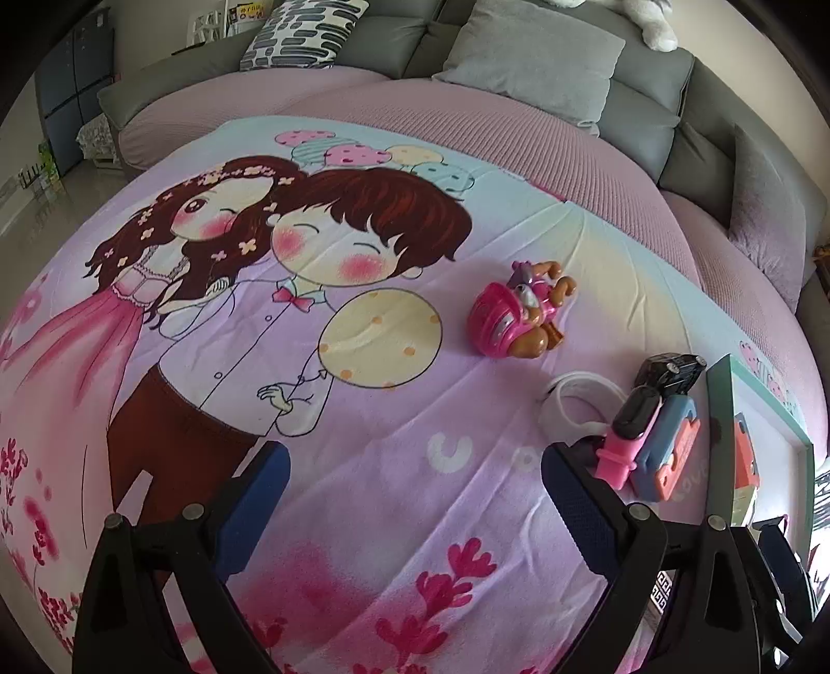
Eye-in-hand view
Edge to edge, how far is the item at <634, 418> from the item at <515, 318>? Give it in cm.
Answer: Around 4.7 cm
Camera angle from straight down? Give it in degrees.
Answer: Around 34°
